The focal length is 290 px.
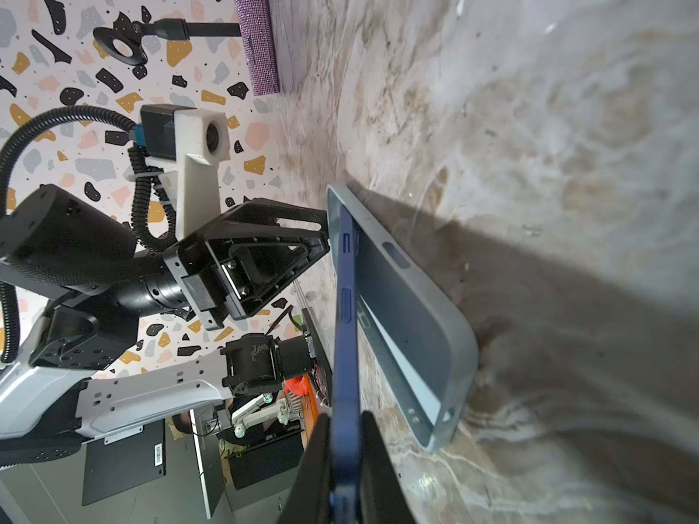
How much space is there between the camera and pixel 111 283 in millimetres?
220

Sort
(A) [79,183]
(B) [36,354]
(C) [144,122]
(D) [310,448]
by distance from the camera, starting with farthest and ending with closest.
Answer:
(A) [79,183], (B) [36,354], (C) [144,122], (D) [310,448]

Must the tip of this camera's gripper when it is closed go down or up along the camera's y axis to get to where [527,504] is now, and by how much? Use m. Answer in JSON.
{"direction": "down", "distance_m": 0.020}

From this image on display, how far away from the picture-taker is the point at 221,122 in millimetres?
209

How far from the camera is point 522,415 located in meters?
0.087

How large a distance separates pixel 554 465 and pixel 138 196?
0.868ft

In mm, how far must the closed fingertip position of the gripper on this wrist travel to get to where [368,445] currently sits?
20

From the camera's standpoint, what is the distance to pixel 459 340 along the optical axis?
9.9 centimetres

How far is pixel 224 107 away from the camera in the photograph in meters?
0.655

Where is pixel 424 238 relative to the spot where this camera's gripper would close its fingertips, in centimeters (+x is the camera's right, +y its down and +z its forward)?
(3.3, -5.9, 2.5)

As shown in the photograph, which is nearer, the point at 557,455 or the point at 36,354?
the point at 557,455

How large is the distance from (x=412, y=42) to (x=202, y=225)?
0.192 metres

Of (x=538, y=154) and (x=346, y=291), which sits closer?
(x=538, y=154)

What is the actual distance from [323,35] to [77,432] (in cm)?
53.3

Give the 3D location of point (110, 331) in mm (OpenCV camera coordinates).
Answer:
(-206, 56, 250)

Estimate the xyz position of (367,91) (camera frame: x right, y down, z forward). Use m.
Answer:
(0.008, -0.079, 0.144)

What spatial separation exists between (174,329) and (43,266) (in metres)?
0.643

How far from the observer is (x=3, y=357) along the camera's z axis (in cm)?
27.8

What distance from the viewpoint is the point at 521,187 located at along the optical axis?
0.073m

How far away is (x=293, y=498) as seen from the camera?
0.062 metres

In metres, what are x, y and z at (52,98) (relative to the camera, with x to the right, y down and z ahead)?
(-0.581, -0.299, 0.564)

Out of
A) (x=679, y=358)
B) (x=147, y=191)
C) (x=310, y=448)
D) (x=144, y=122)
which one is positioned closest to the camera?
(x=679, y=358)

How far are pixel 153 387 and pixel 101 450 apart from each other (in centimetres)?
72.1

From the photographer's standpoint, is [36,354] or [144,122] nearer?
[144,122]

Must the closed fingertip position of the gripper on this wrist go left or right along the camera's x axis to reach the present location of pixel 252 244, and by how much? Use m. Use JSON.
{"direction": "left", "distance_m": 0.064}

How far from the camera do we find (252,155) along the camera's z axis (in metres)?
0.699

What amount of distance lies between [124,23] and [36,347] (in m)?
0.616
